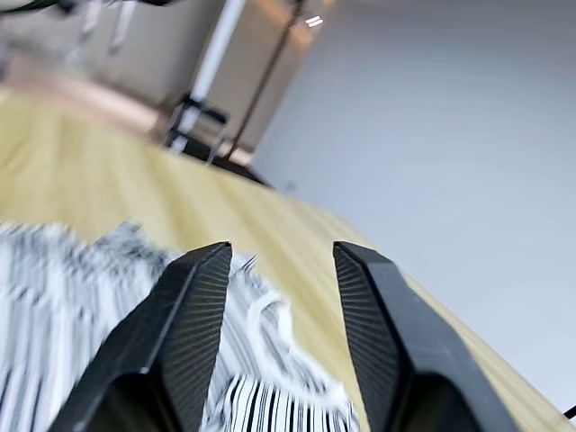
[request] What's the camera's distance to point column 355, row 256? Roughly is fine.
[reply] ~8cm.
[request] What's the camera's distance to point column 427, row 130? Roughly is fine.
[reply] ~156cm.
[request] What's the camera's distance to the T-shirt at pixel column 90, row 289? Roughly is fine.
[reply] ~26cm.
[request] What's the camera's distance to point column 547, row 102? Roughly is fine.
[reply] ~119cm.
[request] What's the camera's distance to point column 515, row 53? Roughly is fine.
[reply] ~128cm.
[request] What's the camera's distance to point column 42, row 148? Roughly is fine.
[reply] ~45cm.
